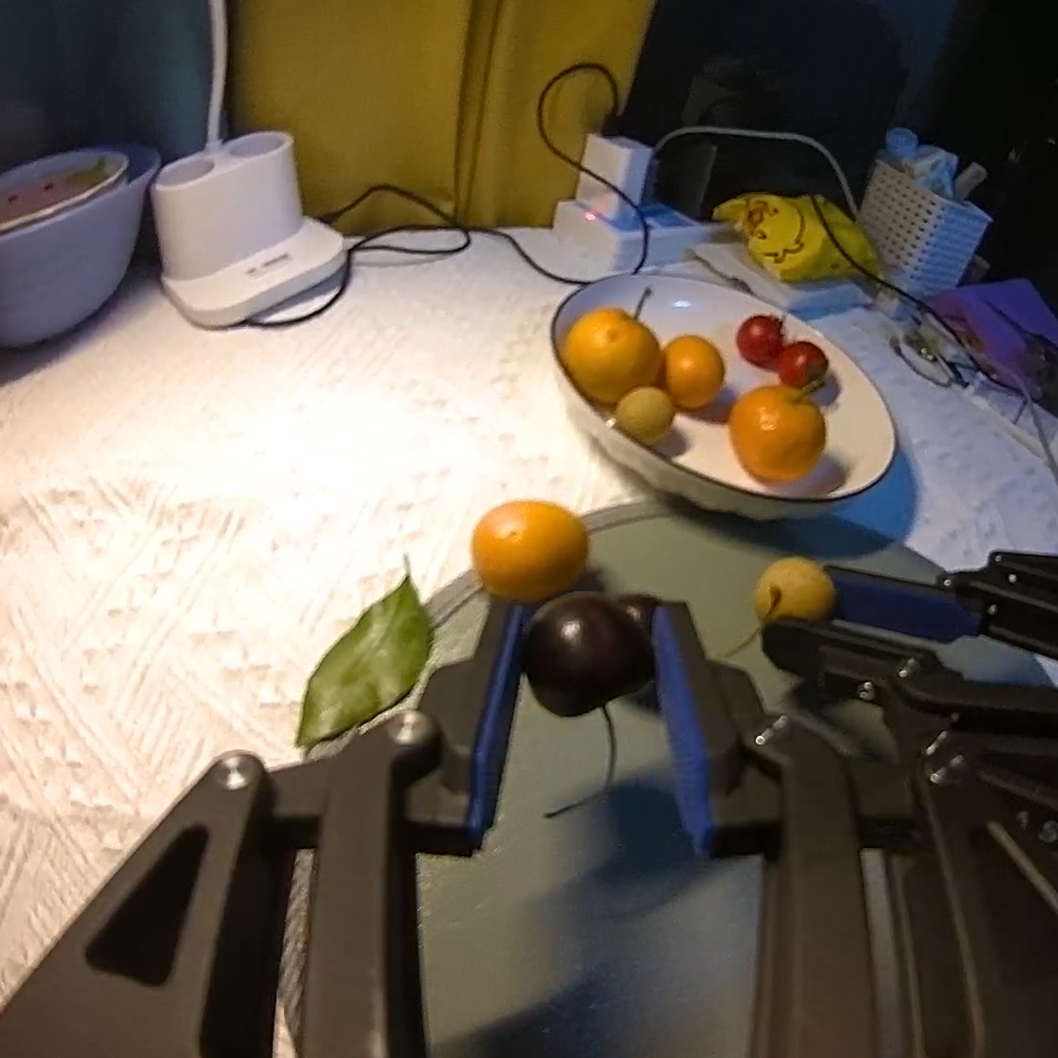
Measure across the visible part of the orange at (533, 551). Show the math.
Real size ~ 3.5 cm
Opposite edges: (471, 551), (587, 551)
Apparent size = 587 - 471 = 116 px
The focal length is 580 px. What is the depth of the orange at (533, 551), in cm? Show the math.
Depth = focal length * real size / apparent size = 580 * 3.5 / 116 = 17.5 cm
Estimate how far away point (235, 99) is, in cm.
25.2
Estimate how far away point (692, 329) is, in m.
0.33
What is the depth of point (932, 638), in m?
0.16
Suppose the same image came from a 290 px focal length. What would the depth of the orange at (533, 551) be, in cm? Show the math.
Depth = focal length * real size / apparent size = 290 * 3.5 / 116 = 8.8 cm
